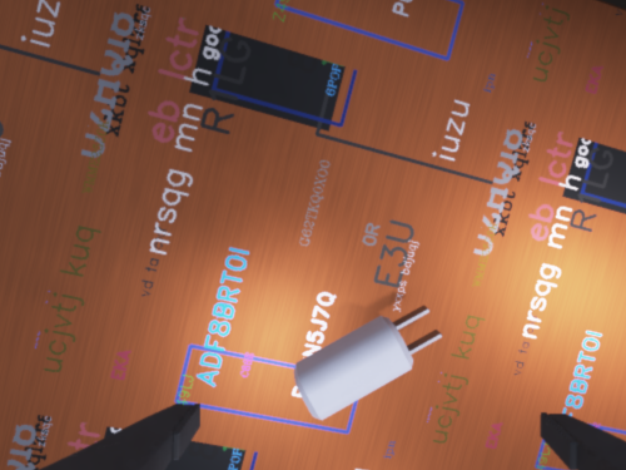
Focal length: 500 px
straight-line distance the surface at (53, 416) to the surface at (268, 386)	9.1 centimetres.
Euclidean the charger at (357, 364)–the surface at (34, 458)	14.4 centimetres.
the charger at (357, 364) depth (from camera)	20.5 centimetres.
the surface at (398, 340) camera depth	20.6 centimetres.
